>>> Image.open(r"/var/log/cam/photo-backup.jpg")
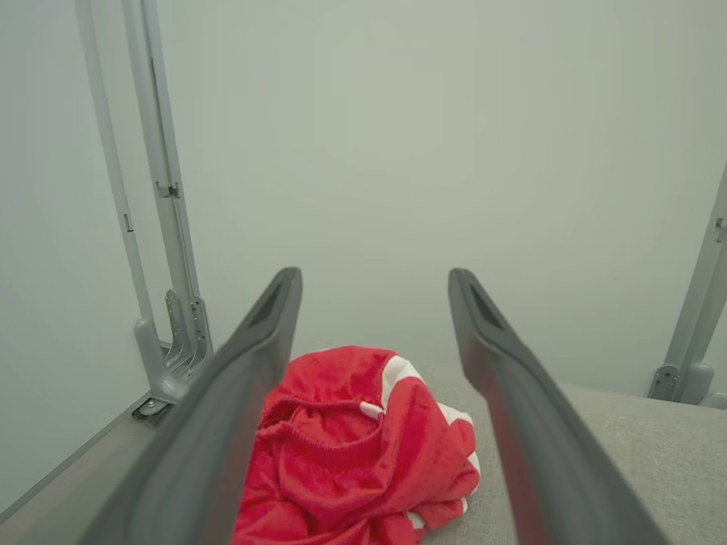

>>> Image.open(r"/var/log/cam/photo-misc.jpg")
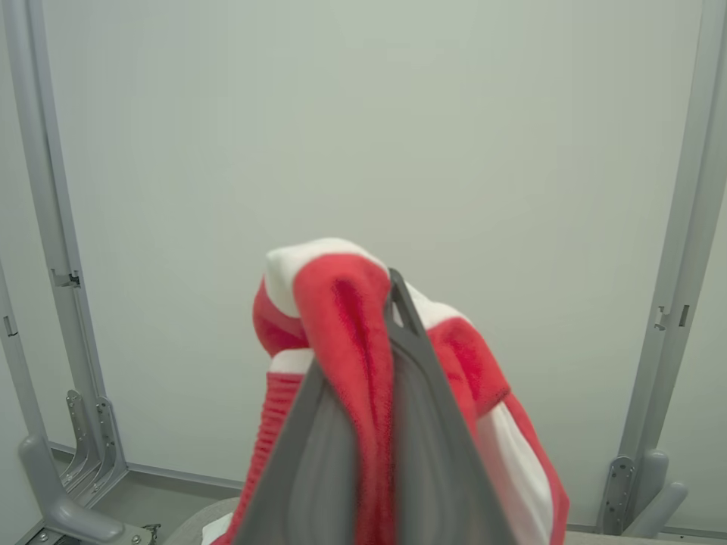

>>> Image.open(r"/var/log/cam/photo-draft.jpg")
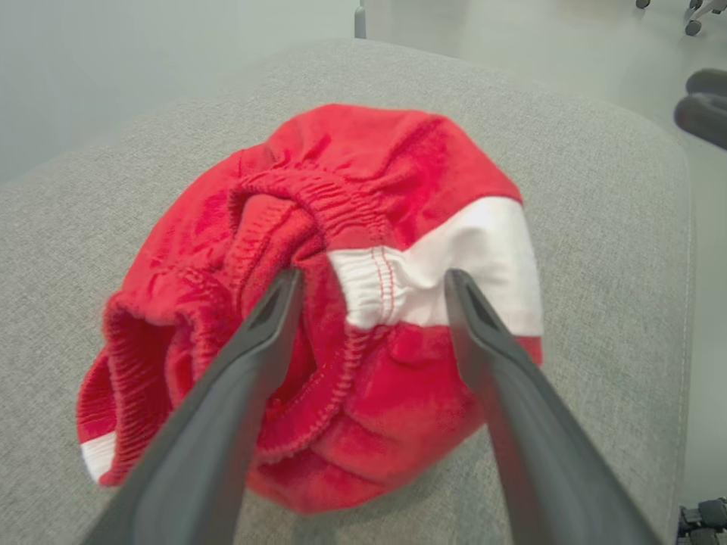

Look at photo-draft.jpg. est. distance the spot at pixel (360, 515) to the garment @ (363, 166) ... 12.7 cm.
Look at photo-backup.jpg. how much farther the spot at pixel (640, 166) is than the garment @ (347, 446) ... 31.3 cm.
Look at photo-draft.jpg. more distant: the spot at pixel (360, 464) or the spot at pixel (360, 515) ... The spot at pixel (360, 515).
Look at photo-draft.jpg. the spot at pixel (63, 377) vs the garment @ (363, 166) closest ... The garment @ (363, 166).
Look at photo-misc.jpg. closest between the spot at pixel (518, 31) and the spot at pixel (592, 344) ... The spot at pixel (518, 31).
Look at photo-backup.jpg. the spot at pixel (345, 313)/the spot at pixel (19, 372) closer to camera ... The spot at pixel (19, 372).
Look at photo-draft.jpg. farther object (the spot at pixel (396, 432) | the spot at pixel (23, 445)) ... The spot at pixel (23, 445).
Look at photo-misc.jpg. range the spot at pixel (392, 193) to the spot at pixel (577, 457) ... 53.7 cm.
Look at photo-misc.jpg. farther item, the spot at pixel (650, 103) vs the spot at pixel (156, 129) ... The spot at pixel (156, 129).
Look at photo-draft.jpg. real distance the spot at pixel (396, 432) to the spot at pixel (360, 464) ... 1.5 cm.
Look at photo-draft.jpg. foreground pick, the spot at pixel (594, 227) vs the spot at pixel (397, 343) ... The spot at pixel (397, 343).
